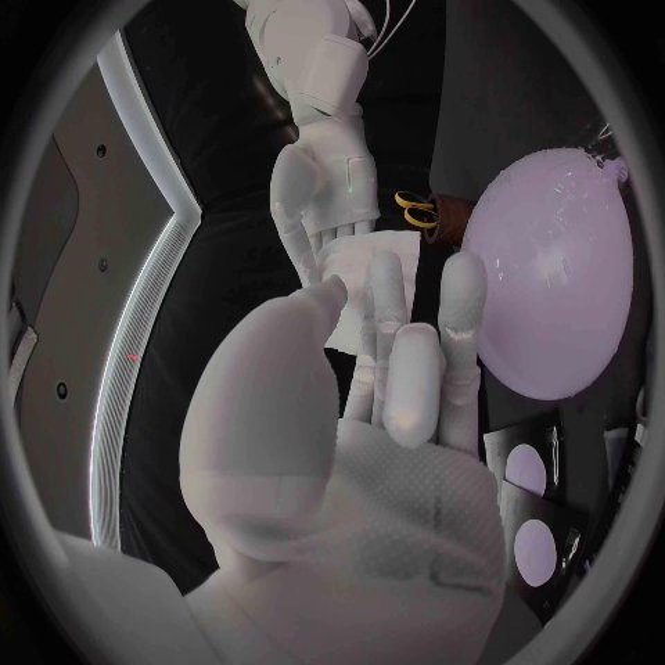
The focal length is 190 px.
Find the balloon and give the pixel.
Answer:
(554, 270)

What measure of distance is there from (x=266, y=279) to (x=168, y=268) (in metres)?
0.95

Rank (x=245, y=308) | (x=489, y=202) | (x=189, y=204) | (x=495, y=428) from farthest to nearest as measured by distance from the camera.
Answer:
(x=189, y=204) → (x=245, y=308) → (x=495, y=428) → (x=489, y=202)

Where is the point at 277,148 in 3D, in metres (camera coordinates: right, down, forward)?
(-0.342, -0.901, 0.912)

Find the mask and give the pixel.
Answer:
[363,276]

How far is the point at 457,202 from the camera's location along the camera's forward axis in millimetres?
280

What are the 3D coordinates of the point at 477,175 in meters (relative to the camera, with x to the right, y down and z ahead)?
(0.291, -0.258, 0.265)

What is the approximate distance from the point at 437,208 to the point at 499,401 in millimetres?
292

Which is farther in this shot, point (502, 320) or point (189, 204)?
point (189, 204)

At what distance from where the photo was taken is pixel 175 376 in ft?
2.64

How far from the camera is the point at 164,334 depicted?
0.93 metres

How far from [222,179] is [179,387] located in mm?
1161

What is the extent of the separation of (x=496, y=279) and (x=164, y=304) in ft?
5.42

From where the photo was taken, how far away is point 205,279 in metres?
1.00

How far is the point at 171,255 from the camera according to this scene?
106.6 cm

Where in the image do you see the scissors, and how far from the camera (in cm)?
(417, 209), 30.4 cm

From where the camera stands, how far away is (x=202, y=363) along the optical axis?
78.1cm

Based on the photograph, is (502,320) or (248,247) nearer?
(502,320)

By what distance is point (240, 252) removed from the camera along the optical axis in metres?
1.00

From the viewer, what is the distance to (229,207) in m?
1.19
